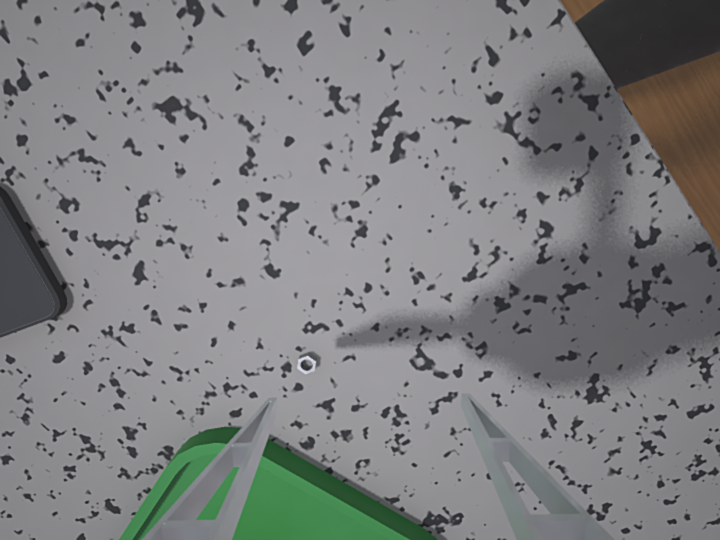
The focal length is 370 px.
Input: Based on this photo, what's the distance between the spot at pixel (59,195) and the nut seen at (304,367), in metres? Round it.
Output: 0.15 metres
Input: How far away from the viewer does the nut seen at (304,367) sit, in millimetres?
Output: 207 millimetres
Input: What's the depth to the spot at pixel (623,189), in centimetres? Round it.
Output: 18 centimetres
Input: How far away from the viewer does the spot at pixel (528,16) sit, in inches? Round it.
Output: 7 inches
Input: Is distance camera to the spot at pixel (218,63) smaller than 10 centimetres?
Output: no
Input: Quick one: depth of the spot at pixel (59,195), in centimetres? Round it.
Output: 19 centimetres
